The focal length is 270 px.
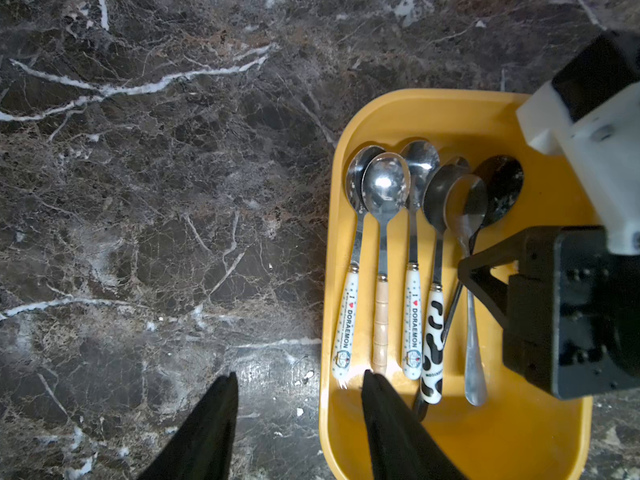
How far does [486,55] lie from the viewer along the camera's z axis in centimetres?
24.0

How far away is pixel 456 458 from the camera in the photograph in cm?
21.8

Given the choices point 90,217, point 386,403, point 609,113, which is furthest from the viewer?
point 90,217

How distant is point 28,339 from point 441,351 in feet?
1.162

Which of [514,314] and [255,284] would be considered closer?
[514,314]

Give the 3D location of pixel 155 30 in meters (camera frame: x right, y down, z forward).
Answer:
(-0.144, -0.172, 0.219)

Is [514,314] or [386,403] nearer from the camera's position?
[386,403]

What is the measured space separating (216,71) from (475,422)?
35.5 centimetres

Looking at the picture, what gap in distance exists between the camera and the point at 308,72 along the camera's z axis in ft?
0.751

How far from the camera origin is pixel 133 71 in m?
0.218

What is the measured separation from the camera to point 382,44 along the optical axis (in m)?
0.233

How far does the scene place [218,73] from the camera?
22.4cm

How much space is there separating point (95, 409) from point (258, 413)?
144 millimetres

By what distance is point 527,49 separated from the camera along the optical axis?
0.795ft

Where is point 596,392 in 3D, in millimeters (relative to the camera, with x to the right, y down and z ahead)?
(116, 60, 127)

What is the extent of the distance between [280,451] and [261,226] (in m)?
0.183

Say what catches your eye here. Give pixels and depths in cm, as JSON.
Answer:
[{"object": "plain steel spoon", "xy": [473, 353], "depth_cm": 24.1}]

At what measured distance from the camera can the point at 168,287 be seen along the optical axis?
224 mm
